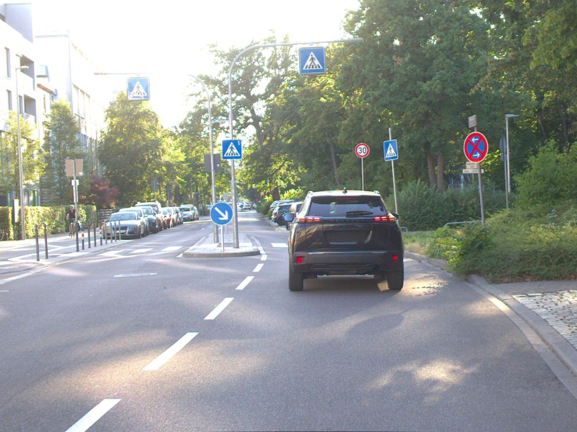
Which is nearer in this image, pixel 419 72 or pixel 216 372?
pixel 216 372

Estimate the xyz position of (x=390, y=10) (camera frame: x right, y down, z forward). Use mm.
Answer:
(4231, -8447, 51099)

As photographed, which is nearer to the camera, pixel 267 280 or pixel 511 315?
pixel 511 315

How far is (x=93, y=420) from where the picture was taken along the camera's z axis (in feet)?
27.0

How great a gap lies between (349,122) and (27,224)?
18201 mm

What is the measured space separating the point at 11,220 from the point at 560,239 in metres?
46.3

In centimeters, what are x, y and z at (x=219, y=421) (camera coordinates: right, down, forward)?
(-46, 137, 827)

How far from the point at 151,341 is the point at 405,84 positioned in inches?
1514

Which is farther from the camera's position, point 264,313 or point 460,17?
point 460,17

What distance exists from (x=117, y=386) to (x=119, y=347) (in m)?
2.44

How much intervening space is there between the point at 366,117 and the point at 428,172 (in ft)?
13.2

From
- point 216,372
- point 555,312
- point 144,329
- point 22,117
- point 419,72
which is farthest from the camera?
point 22,117

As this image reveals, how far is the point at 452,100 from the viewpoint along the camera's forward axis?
5149 centimetres

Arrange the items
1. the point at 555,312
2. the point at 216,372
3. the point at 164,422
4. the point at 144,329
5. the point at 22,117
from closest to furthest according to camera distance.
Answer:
1. the point at 164,422
2. the point at 216,372
3. the point at 144,329
4. the point at 555,312
5. the point at 22,117

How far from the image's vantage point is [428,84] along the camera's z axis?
50534 mm

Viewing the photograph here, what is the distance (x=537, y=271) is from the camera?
1993 cm

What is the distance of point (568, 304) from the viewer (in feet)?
50.9

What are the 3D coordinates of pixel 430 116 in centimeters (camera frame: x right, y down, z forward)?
(602, -422, 5250)

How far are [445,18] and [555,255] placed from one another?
104ft

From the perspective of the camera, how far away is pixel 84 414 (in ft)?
28.0

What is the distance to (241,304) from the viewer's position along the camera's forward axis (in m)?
16.8

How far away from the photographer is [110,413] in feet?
27.9

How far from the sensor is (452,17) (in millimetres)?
50225
